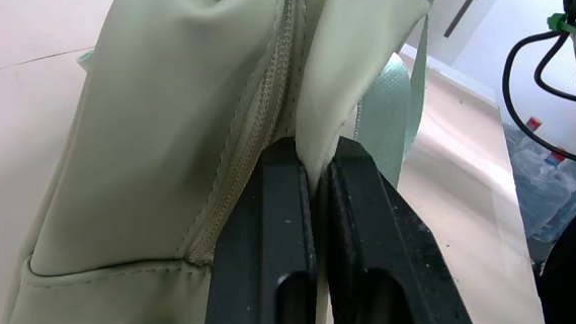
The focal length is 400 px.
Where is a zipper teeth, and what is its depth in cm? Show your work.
Location: (267, 113)
Endpoints: (204, 262), (292, 40)
Apparent size = √((292 − 204)² + (262 − 40)²) = 239 px
Actual size ≈ 6.0 cm
Depth = focal length × actual size / apparent size = 400 × 6.0 / 239 = 10.0 cm
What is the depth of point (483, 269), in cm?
29.5
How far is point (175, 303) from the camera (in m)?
0.106
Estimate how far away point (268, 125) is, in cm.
9.4
